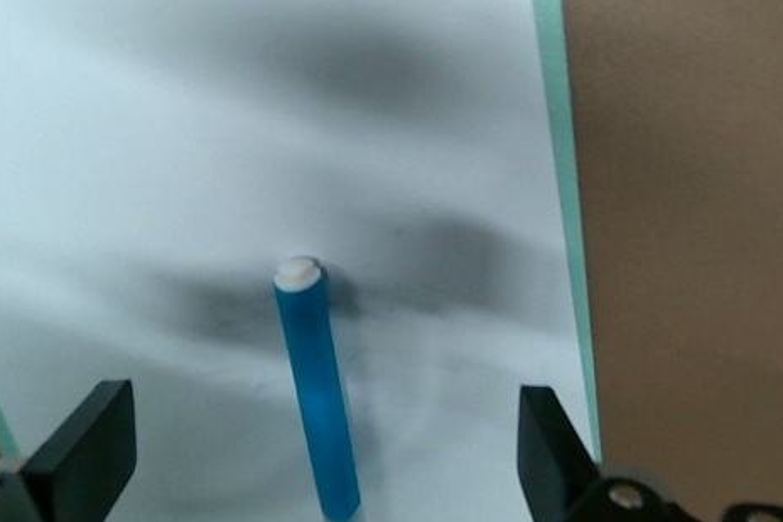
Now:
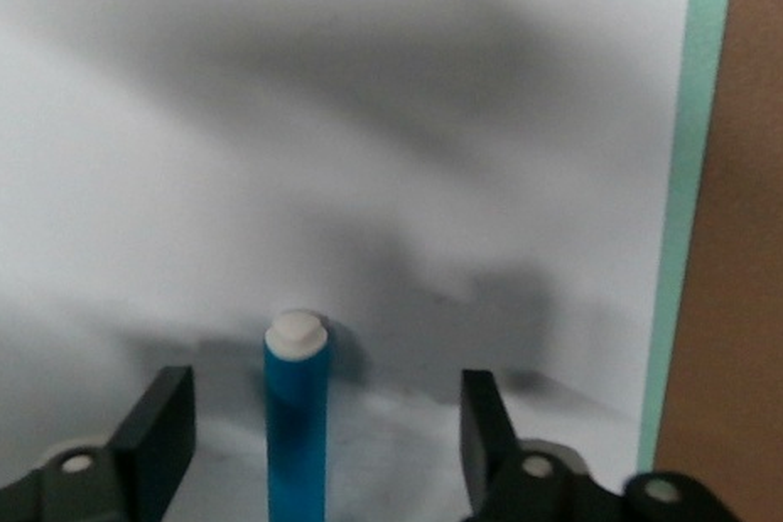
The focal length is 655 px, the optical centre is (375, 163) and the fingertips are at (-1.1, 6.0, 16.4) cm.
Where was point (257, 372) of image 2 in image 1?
[274, 311]
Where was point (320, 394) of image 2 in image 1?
[325, 326]
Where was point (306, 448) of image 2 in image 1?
[322, 374]
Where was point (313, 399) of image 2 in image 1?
[320, 336]
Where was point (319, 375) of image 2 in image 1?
[321, 309]
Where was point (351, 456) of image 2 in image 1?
[358, 369]
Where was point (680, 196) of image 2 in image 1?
[563, 152]
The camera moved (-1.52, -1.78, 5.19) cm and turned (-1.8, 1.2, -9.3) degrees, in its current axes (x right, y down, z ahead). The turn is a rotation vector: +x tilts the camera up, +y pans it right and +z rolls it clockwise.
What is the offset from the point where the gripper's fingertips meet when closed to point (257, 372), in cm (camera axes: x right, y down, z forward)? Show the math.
Match in image 1: (274, 311)
Lens distortion: small
Without the rotation = (274, 311) rotated by (1.8, -1.2, 9.3) degrees = (240, 271)
Disparity in y = 271 - 372 = -101 px
Pixels from centre = 271 - 163 = 108 px
Depth = (focal length · move down - pixels from centre · move ahead) / disparity = (655 · (-1.78) - 108 · 5.19) / (-101) = (-1165.9 - 560.52) / (-101) = -1726.42 / (-101) = 17.1 cm
Right of the camera = (x - centre x) · depth / focal length = (257 - 375) · 17.1 / 655 = -3.1 cm
Down from the camera = (y - centre y) · depth / focal length = (372 - 163) · 17.1 / 655 = 5.5 cm
From the fingertips = (right, down, depth) - fingertips = (-3.1, 5.5, 17.1) - (-1.1, 6.0, 16.4) = (-2.0, -0.5, 0.7) cm
If I closed now, would that point be between the fingertips? maybe
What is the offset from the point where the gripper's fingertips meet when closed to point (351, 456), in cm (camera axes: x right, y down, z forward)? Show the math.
Match in image 1: (358, 369)
Lens distortion: small
Without the rotation = (358, 369) rotated by (1.8, -1.2, 9.3) degrees = (313, 340)
Disparity in y = 340 - 456 = -116 px
Pixels from centre = 340 - 163 = 177 px
Depth = (focal length · move down - pixels from centre · move ahead) / disparity = (655 · (-1.78) - 177 · 5.19) / (-116) = (-1165.9 - 918.63) / (-116) = -2084.53 / (-116) = 18.0 cm
Right of the camera = (x - centre x) · depth / focal length = (351 - 375) · 18.0 / 655 = -0.7 cm
Down from the camera = (y - centre y) · depth / focal length = (456 - 163) · 18.0 / 655 = 8.1 cm
From the fingertips = (right, down, depth) - fingertips = (-0.7, 8.1, 18.0) - (-1.1, 6.0, 16.4) = (0.4, 2.1, 1.6) cm
If I closed now, would that point be between the fingertips? no
